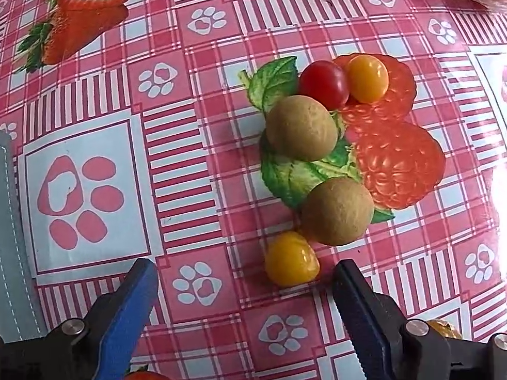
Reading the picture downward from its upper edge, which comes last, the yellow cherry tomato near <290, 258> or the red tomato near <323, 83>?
the yellow cherry tomato
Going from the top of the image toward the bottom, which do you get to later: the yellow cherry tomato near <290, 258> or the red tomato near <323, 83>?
the yellow cherry tomato
